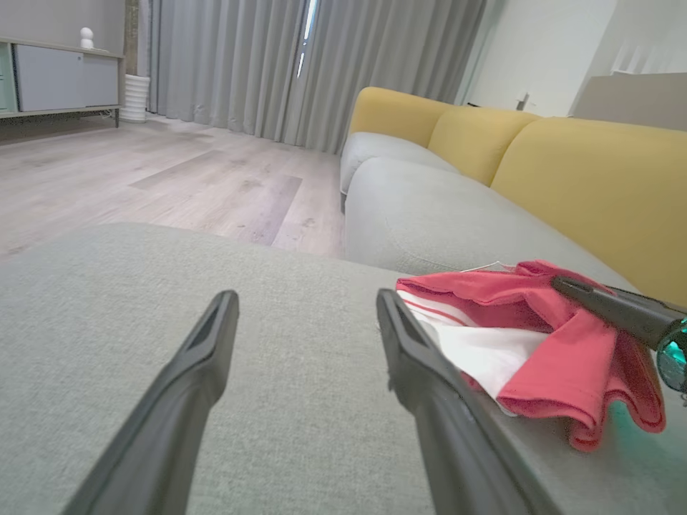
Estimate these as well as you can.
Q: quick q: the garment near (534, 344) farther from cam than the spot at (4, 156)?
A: No.
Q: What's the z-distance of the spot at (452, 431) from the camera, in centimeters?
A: ~6.7 cm.
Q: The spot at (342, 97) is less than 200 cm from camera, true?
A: No.
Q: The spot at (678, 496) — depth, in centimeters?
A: ~22.8 cm.
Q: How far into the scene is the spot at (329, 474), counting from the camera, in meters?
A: ~0.181 m.
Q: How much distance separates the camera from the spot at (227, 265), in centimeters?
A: ~35.9 cm.
